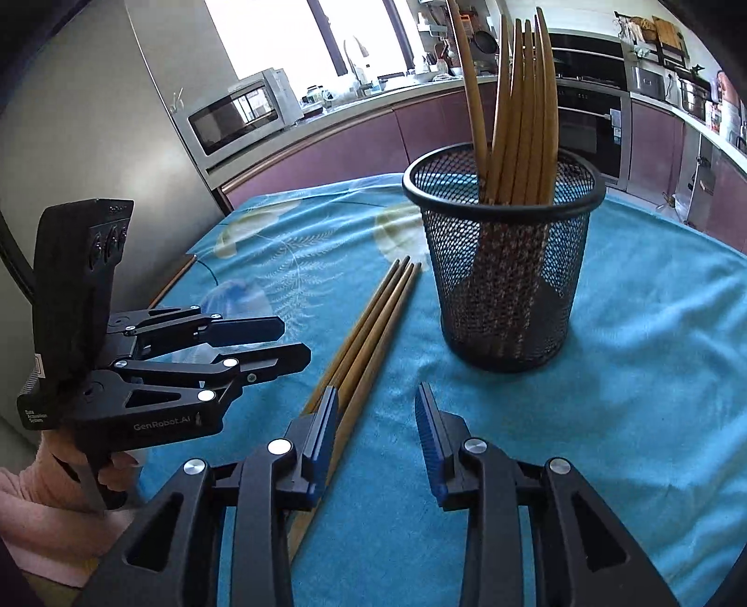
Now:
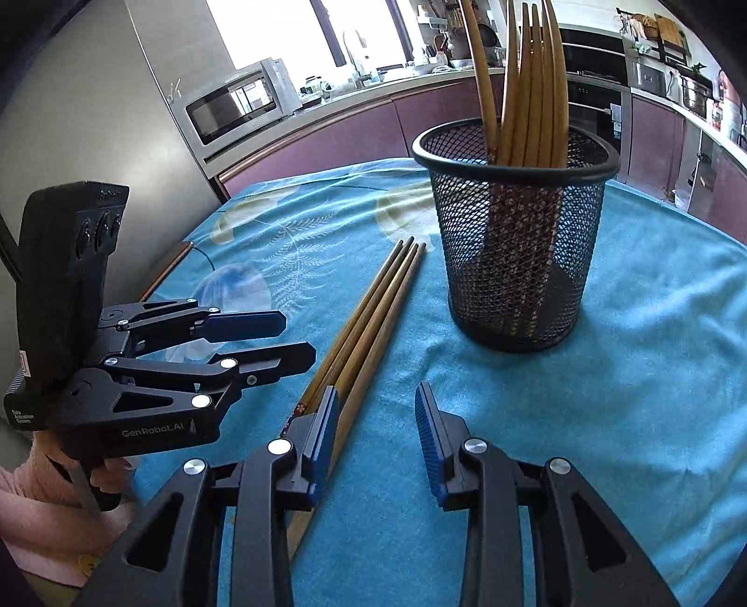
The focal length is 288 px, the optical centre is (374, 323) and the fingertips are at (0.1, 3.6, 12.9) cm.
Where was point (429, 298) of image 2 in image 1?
[422, 318]
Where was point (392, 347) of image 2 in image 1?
[386, 365]
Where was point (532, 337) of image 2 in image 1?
[518, 358]
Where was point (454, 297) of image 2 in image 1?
[444, 320]
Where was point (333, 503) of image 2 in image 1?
[332, 509]
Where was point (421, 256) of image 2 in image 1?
[416, 276]
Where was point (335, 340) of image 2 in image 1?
[333, 358]
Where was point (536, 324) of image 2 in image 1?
[522, 346]
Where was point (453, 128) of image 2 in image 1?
[445, 154]
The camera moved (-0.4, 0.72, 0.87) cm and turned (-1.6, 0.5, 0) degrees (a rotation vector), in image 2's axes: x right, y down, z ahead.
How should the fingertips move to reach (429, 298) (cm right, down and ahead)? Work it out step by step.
Match in image 1: (422, 318)
Lens distortion: small
Corrected for the turn = (422, 318) rotated by (1.6, -0.5, 0) degrees = (419, 310)
Shift in y = 310 - 298 = 12 px
Pixels from centre = 310 - 323 = -13 px
Depth = (focal length * move down - pixels from centre * move ahead) / shift = (288 * 0.72 - (-13) * 0.87) / 12 = (207.36 - (-11.31)) / 12 = 218.67 / 12 = 18.2 cm
Right of the camera = (x - centre x) * depth / focal length = (429 - 374) * 18.2 / 288 = 3.5 cm
Down from the camera = (y - centre y) * depth / focal length = (298 - 323) * 18.2 / 288 = -1.6 cm
From the fingertips = (right, down, depth) - fingertips = (3.5, -1.6, 18.2) - (0.1, 3.6, 12.9) = (3.4, -5.2, 5.3) cm
Would the fingertips close on that exact spot? no
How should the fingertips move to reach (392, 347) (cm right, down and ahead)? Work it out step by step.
Match in image 1: (386, 365)
Lens distortion: too large to triangulate
Depth by eye ≈ 16.0 cm
Right of the camera = (x - centre x) * depth / focal length = (392 - 374) * 16.0 / 288 = 1.0 cm
Down from the camera = (y - centre y) * depth / focal length = (347 - 323) * 16.0 / 288 = 1.3 cm
From the fingertips = (right, down, depth) - fingertips = (1.0, 1.3, 16.0) - (0.1, 3.6, 12.9) = (0.9, -2.3, 3.1) cm
Would the fingertips close on that exact spot? no
